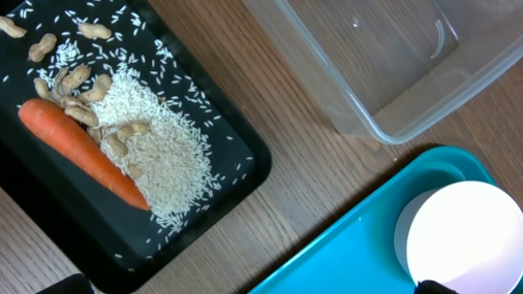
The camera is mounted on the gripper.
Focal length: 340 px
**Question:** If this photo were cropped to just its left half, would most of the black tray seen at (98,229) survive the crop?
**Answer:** Yes

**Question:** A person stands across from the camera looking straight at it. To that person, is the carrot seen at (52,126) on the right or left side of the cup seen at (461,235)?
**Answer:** Right

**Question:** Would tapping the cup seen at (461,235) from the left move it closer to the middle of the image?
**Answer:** No

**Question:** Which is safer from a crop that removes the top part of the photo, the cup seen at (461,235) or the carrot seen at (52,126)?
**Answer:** The cup

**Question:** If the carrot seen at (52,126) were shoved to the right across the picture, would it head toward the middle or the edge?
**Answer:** The middle

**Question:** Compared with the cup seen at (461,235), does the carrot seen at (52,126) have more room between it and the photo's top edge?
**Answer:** No

